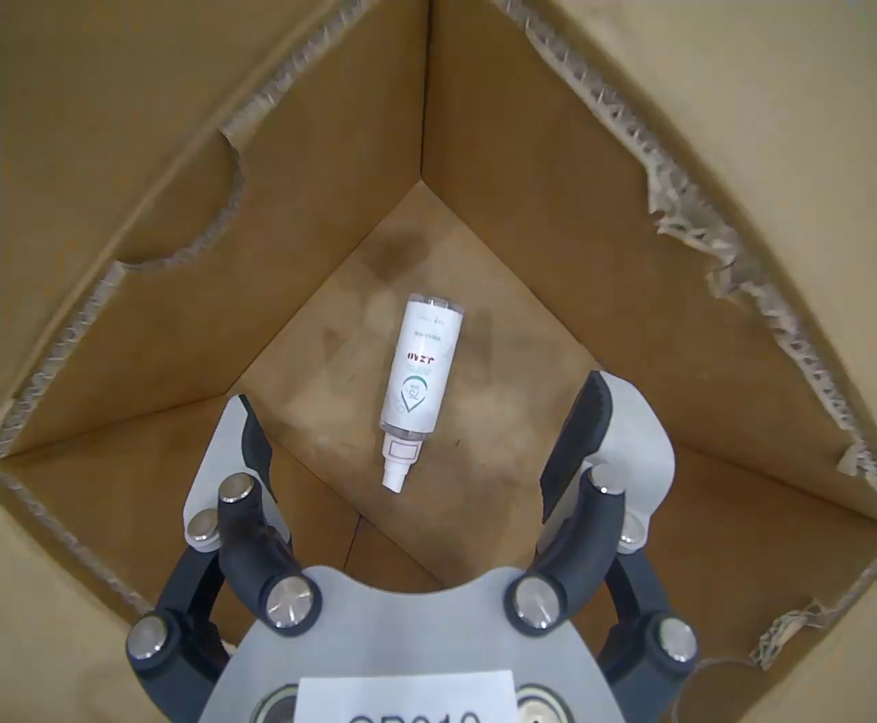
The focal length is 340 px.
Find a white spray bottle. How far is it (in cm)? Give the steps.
Position in the image: (421, 364)
Edges: (391, 491), (437, 298)
Apparent size = √((437 - 391)² + (491 - 298)²) = 198 px
Real size ≈ 13.7 cm
Distance from the camera = focal length · real size / apparent size = 340 · 13.7 / 198 = 23.5 cm
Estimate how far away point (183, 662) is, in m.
0.07
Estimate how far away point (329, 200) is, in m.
0.17
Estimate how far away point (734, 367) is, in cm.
14.4
